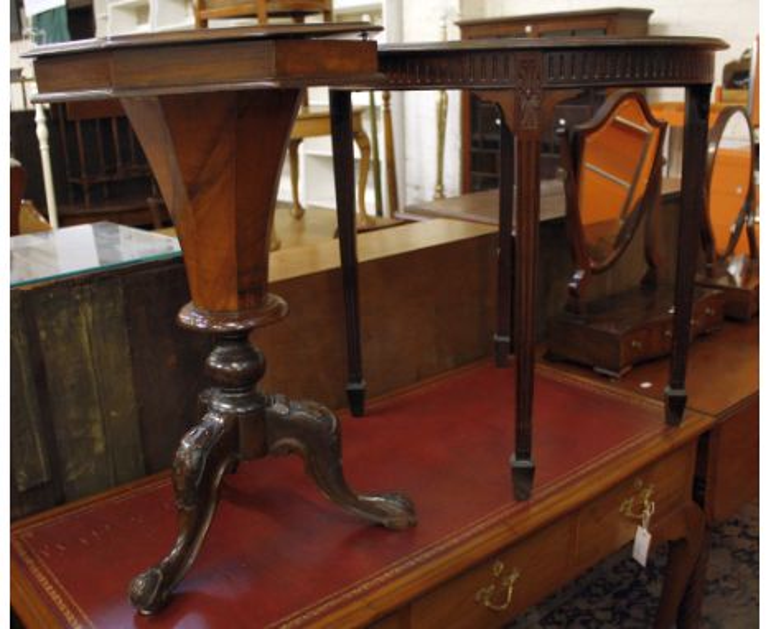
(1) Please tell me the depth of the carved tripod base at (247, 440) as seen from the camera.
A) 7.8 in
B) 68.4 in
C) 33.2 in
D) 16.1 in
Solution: B) 68.4 in
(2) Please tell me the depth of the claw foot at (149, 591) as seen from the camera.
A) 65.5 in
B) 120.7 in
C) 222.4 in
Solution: A) 65.5 in
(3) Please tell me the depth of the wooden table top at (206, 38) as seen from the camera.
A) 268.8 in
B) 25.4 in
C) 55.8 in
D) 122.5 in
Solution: C) 55.8 in
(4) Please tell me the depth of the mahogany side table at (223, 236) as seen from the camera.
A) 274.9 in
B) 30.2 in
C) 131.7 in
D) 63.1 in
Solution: D) 63.1 in
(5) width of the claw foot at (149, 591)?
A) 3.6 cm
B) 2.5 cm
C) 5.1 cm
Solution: C) 5.1 cm
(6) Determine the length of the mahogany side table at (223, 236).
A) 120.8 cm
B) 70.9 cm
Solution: B) 70.9 cm
